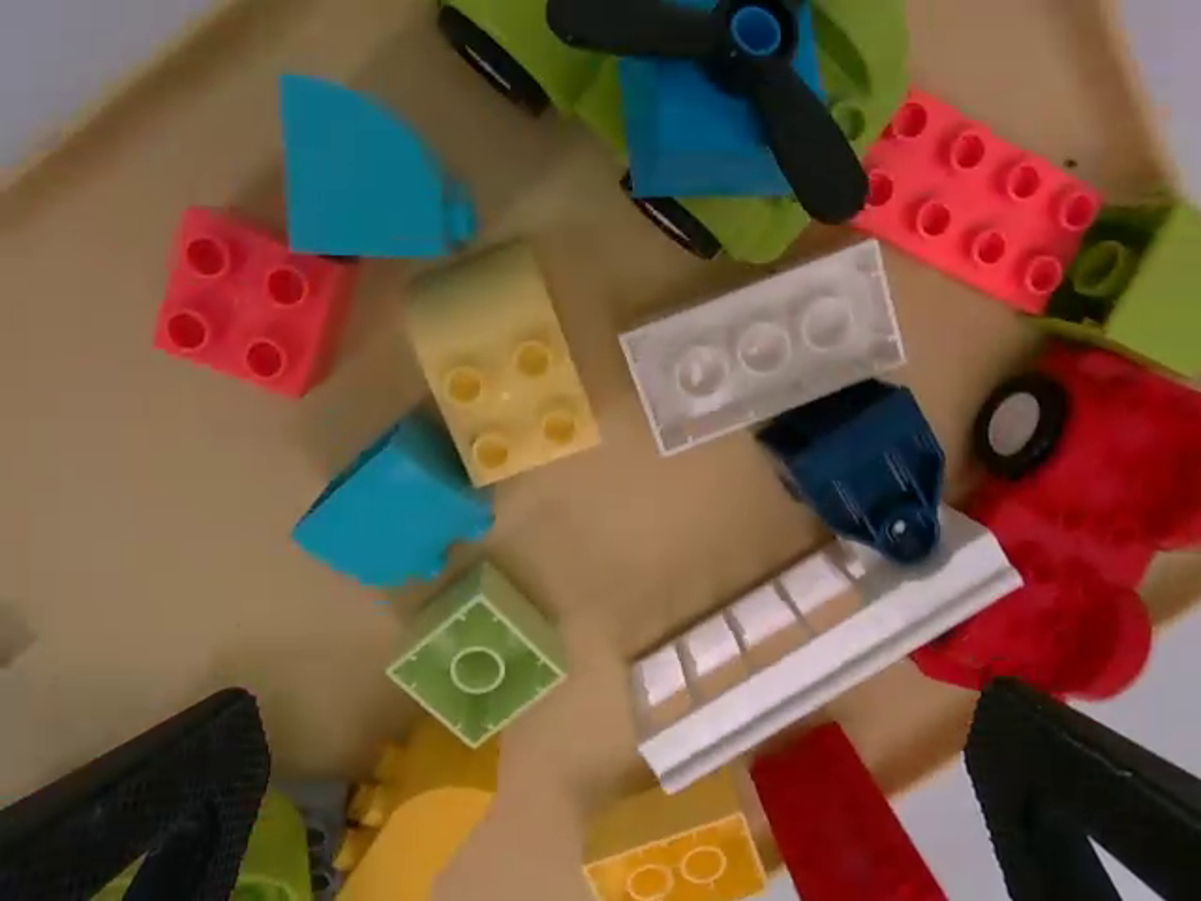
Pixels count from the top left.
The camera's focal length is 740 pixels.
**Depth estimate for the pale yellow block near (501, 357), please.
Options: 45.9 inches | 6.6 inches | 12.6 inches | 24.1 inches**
6.6 inches

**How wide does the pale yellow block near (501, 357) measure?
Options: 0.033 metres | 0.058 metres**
0.033 metres

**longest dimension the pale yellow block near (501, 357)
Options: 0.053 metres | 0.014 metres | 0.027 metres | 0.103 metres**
0.053 metres

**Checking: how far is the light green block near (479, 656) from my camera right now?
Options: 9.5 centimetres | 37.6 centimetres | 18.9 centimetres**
18.9 centimetres

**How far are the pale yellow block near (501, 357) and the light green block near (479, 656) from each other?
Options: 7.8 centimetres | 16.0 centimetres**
7.8 centimetres

